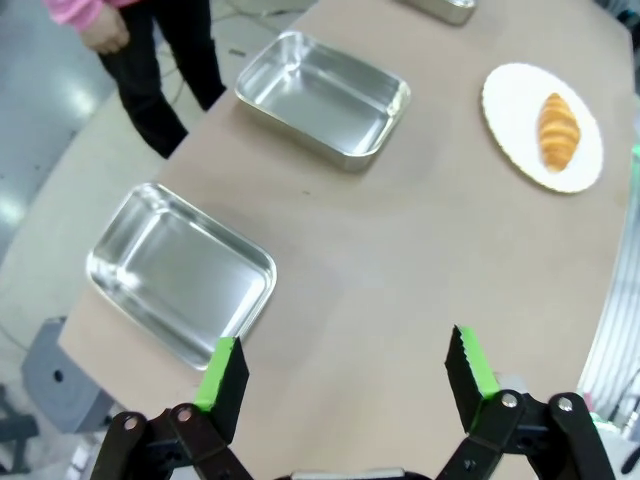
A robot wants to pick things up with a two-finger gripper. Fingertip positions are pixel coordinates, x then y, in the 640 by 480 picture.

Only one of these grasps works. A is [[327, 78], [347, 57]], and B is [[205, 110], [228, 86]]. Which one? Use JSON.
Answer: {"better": "A", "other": "misses"}

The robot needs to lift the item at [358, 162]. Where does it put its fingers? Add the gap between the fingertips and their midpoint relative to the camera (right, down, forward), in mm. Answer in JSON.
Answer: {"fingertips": [[261, 141], [283, 115]], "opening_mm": 43, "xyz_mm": [-54, -135, 401]}

